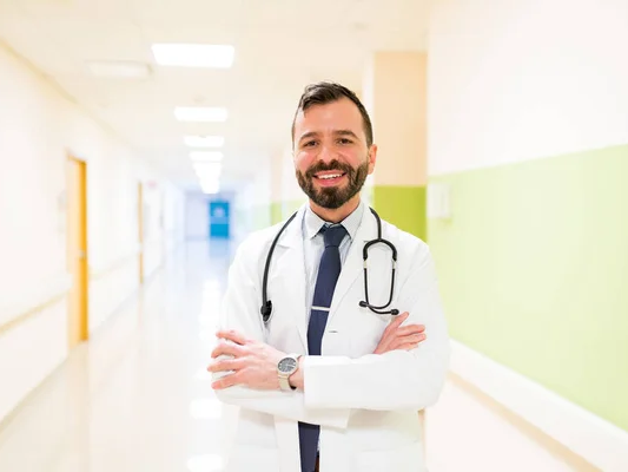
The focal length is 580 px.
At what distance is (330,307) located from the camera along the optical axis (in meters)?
1.44

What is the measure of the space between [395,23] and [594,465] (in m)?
3.00

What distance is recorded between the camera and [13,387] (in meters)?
4.36

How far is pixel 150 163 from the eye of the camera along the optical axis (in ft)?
44.2

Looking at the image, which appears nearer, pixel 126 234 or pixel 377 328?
pixel 377 328

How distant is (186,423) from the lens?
412 centimetres

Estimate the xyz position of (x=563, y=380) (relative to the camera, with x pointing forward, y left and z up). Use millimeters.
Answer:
(2040, -894, -517)

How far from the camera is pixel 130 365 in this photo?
571 centimetres

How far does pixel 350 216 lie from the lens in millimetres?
1535

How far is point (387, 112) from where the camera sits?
4.55 metres

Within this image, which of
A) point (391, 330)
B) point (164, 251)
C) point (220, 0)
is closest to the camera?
point (391, 330)

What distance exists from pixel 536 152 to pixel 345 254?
1.12 meters

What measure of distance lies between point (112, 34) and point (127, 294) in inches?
271

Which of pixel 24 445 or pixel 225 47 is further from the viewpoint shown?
pixel 225 47

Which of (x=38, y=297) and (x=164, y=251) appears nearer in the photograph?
(x=38, y=297)

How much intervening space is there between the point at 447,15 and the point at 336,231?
2.17 m

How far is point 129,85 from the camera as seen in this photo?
567cm

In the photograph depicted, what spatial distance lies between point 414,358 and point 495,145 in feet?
4.85

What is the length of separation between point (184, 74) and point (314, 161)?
13.8 ft

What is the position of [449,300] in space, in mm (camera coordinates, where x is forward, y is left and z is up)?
(3123, -739, -350)

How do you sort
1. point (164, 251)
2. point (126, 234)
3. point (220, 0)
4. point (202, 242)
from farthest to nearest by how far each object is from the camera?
point (202, 242) → point (164, 251) → point (126, 234) → point (220, 0)

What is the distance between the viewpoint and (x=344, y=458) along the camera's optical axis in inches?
54.1

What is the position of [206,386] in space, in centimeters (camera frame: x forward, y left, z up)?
(501, 93, -130)
